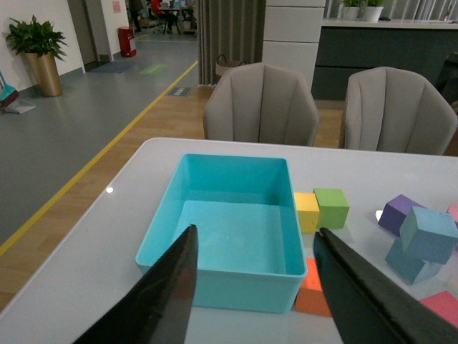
Operator: How far left/right must the TCP travel to sit in line with the light-blue block located at (428, 231)?
Robot: Maybe 295 mm to the right.
Operator: How far forward until the jaws are level with the light-blue block located at (428, 231)?
Robot: That'd be 252 mm.
